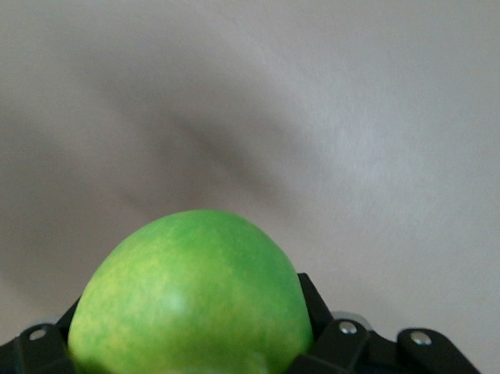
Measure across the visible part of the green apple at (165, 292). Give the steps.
Real size ≈ 6.9 cm
Endpoints: (84, 292), (301, 292)
Size in pixels = 301 - 84 = 217 px
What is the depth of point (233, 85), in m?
0.276
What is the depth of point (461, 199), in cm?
26.0
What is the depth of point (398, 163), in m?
0.264
